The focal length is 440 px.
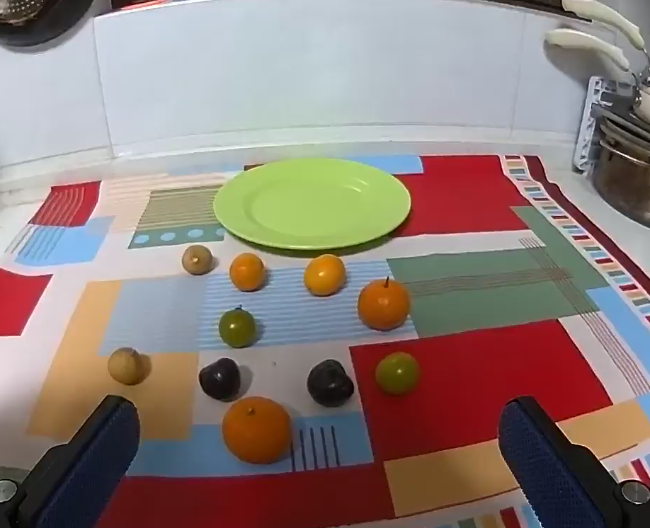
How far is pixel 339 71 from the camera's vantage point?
1.745 feet

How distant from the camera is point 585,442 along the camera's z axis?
0.786 ft

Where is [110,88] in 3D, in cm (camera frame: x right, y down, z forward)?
(-28.6, -23.5, 49.9)

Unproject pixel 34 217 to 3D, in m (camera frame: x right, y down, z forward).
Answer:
(-0.380, -0.062, 0.478)

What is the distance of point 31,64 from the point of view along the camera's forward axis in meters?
0.452

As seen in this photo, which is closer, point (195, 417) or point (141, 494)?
point (141, 494)

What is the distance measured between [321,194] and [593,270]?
0.326 metres

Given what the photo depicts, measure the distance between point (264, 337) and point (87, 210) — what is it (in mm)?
348

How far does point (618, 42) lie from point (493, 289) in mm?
519

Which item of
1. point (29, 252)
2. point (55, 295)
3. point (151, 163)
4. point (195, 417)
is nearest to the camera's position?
point (195, 417)

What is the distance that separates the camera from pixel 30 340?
0.316 meters

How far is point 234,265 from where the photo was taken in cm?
37.0

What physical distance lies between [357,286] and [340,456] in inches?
6.66

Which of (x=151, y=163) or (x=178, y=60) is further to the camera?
(x=151, y=163)

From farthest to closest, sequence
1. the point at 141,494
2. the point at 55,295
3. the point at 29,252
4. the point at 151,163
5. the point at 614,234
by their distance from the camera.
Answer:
the point at 151,163, the point at 614,234, the point at 29,252, the point at 55,295, the point at 141,494

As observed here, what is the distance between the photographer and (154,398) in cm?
27.8

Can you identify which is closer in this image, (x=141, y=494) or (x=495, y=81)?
(x=141, y=494)

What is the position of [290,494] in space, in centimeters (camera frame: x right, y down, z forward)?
(-1.9, 13.1, 22.3)

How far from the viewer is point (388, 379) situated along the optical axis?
276mm

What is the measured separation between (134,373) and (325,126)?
0.417 meters

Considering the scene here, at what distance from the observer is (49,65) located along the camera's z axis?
460 mm

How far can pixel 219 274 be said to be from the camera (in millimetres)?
396

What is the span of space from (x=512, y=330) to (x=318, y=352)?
160 millimetres
